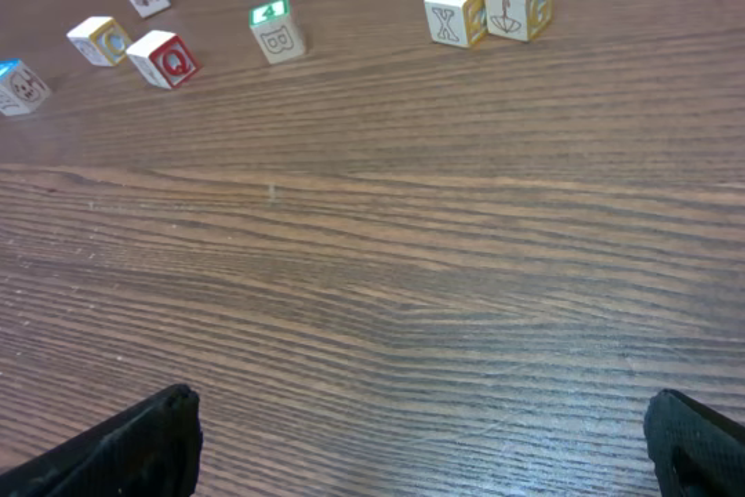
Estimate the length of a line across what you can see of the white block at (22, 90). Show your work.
Real size ~ 4.1 cm
Edge pixels: (22, 62), (22, 113)
Size in pixels = 113 - 62 = 51 px
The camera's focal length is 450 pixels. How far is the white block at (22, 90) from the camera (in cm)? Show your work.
Distance from the camera = focal length * real size / size in pixels = 450 * 4.1 / 51 = 36.2 cm
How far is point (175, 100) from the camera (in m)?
0.332
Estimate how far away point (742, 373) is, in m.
0.142
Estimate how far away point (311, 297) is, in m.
0.197
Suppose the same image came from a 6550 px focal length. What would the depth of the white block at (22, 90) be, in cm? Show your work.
Distance from the camera = focal length * real size / size in pixels = 6550 * 4.1 / 51 = 526.6 cm
